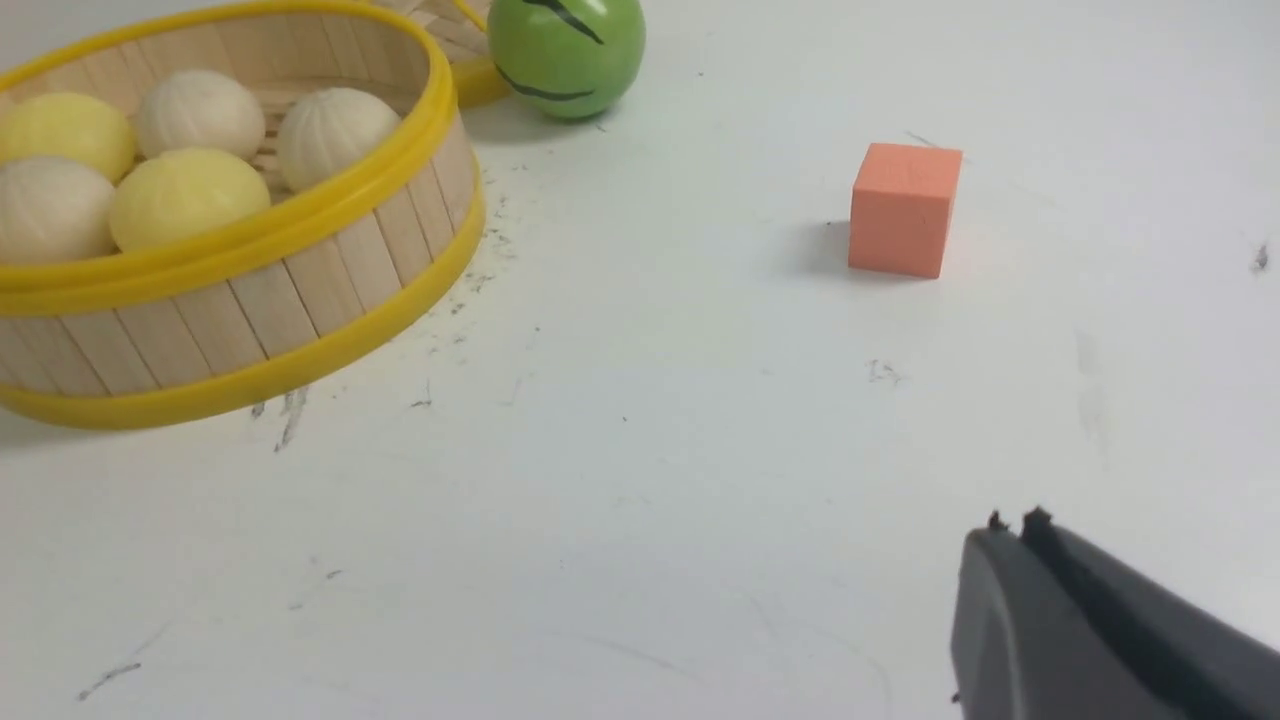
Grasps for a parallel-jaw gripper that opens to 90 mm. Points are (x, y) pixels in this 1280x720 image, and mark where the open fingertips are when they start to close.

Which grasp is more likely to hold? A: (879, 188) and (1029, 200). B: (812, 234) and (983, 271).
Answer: B

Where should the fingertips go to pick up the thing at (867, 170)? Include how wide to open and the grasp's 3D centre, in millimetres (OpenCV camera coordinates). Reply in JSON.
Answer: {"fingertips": [[829, 225], [983, 241]], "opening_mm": 57, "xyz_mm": [93, -54, 344]}

